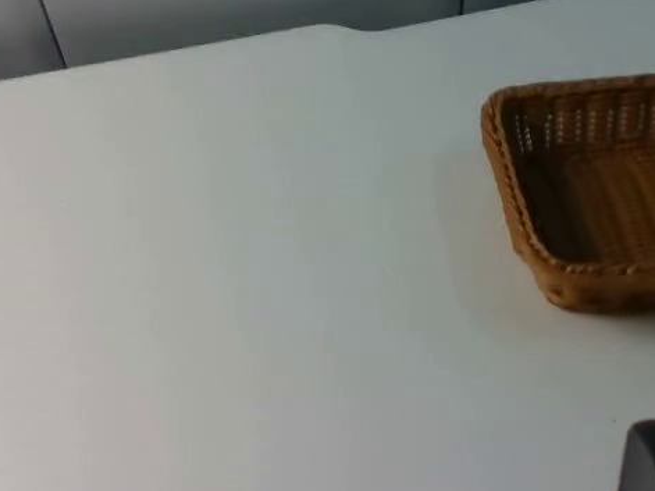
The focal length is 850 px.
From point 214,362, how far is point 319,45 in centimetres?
35.4

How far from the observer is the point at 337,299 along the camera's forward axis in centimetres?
58.3

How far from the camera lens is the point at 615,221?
23.88 inches

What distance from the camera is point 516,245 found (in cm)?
54.7

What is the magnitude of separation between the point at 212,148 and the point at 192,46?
20.3 cm

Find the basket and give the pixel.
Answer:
[611, 266]

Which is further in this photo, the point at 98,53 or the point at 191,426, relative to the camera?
the point at 98,53

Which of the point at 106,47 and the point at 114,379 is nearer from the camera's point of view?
the point at 114,379

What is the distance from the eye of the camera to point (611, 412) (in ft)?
1.682

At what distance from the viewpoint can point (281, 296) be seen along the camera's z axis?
0.589 meters

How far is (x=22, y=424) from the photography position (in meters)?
0.538

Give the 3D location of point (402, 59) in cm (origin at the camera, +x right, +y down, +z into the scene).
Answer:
(6.8, -16.8, 76.4)

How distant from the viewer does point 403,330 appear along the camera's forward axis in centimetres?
56.2

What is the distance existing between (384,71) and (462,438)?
36.7 centimetres

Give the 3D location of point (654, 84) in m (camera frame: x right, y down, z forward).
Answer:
(0.242, -0.119, 0.623)

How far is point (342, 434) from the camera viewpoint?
0.514 metres

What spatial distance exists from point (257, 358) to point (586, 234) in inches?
9.73
